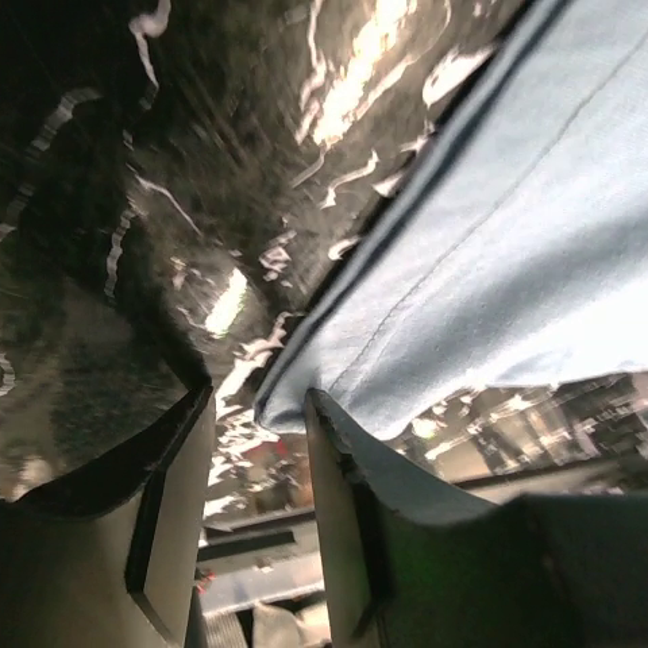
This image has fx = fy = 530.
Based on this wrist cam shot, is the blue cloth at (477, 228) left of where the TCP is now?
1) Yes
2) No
2
